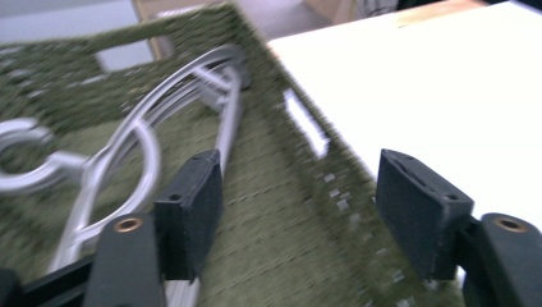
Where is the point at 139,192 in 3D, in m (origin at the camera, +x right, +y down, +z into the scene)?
(-0.111, 0.033, 0.233)

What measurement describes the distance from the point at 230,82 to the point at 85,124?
19.1cm

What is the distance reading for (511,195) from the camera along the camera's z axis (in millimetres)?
283

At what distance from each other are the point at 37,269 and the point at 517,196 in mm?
457

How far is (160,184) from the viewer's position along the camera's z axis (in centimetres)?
29.1

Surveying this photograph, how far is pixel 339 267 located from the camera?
0.766 feet

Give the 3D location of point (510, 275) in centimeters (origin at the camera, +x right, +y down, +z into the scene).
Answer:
(4.4, 2.3, 5.1)

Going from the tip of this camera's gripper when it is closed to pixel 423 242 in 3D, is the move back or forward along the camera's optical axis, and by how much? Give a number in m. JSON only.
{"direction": "back", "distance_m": 0.036}

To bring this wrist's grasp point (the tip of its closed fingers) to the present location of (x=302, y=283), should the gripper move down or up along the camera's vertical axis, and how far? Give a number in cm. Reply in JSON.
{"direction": "down", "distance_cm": 9.9}

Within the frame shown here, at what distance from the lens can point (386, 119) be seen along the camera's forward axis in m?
0.359

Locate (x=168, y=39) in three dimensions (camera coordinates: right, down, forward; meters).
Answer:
(-0.120, -0.132, 0.320)

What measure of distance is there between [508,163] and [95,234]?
414mm

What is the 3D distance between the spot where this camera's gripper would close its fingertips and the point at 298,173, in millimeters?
170

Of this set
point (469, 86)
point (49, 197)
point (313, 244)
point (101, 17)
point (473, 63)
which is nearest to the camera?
point (313, 244)

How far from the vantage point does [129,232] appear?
2.55 inches

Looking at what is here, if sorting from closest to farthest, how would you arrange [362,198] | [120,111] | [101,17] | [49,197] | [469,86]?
1. [362,198]
2. [49,197]
3. [120,111]
4. [469,86]
5. [101,17]

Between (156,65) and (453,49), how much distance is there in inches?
18.63

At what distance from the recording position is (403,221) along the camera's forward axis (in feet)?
0.287

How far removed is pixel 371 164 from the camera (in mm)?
312

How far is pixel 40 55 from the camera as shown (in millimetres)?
284

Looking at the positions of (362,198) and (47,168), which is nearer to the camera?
(362,198)

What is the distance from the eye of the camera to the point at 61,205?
0.276m

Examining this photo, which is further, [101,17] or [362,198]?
[101,17]

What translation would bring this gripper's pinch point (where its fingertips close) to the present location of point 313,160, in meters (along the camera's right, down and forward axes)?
(0.025, -0.001, 0.117)

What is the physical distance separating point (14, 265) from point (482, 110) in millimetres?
527

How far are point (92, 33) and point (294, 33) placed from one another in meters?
1.598
